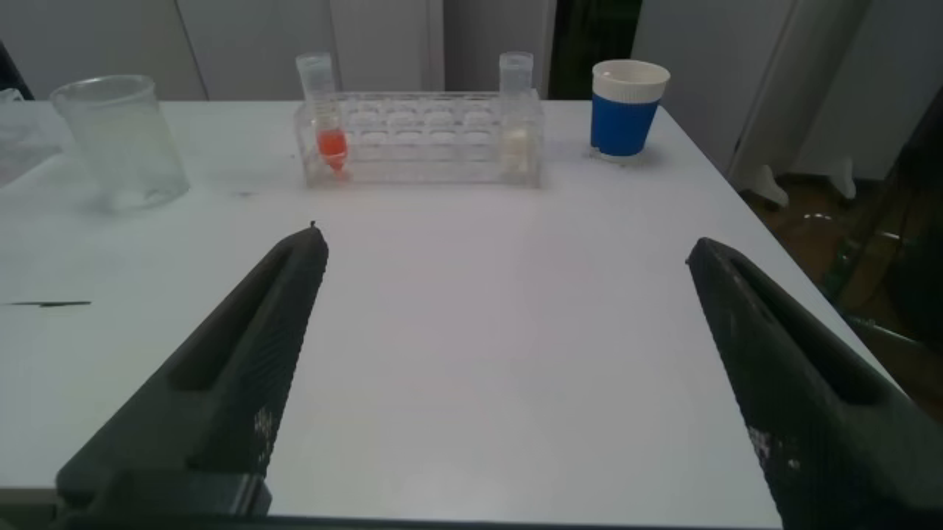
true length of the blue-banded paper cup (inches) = 4
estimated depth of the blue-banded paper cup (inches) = 20
